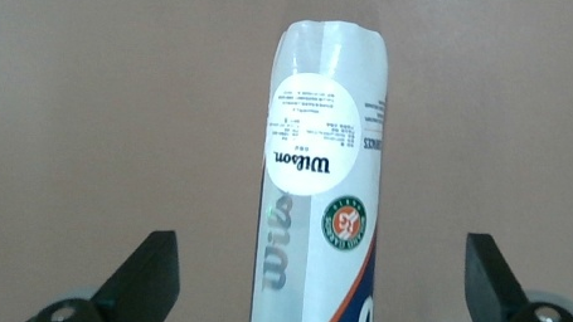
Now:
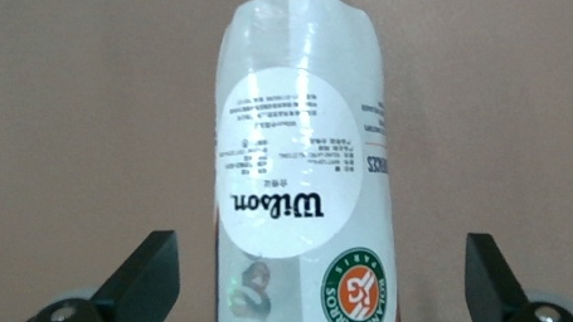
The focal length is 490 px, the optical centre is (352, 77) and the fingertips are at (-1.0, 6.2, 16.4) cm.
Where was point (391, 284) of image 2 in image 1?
[370, 221]
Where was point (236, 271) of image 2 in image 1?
[272, 199]
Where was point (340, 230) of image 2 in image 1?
[339, 183]
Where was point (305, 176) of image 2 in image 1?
[321, 146]
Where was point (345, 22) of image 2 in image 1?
[361, 44]
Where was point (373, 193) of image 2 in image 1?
[365, 161]
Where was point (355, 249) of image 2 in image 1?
[347, 196]
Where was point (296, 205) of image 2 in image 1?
[313, 164]
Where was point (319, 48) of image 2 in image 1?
[340, 63]
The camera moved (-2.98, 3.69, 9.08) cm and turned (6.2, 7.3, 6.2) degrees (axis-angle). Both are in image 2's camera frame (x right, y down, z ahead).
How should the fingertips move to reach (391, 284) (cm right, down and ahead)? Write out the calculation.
In image 1: (370, 221)
Lens distortion: small
Corrected for the turn = (370, 221) rotated by (-6.2, -7.3, -6.2) degrees = (326, 281)
Parallax in x = 326 − 391 = -65 px
Pixels from centre = 326 − 352 = -26 px
Depth = (focal length × move right − pixels from centre × move ahead) ÷ parallax = (490 × (-2.98) − (-26) × 9.08) ÷ (-65) = (-1460.2 − (-236.08)) ÷ (-65) = -1224.12 ÷ (-65) = 18.8 cm
Right of the camera = (x − centre x) × depth ÷ focal length = (391 − 352) × 18.8 ÷ 490 = 1.5 cm
Down from the camera = (y − centre y) × depth ÷ focal length = (284 − 77) × 18.8 ÷ 490 = 7.9 cm
From the fingertips = (right, down, depth) − fingertips = (1.5, 7.9, 18.8) − (-1.0, 6.2, 16.4) = (2.5, 1.7, 2.4) cm
Between the fingers? no
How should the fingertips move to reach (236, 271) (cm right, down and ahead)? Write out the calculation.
In image 1: (272, 199)
Lens distortion: small, but the point shifts too little to triangulate reliably
Depth ≈ 18.0 cm
Right of the camera = (x − centre x) × depth ÷ focal length = (236 − 352) × 18.0 ÷ 490 = -4.3 cm
Down from the camera = (y − centre y) × depth ÷ focal length = (271 − 77) × 18.0 ÷ 490 = 7.1 cm
From the fingertips = (right, down, depth) − fingertips = (-4.3, 7.1, 18.0) − (-1.0, 6.2, 16.4) = (-3.3, 0.9, 1.6) cm
Between the fingers? maybe
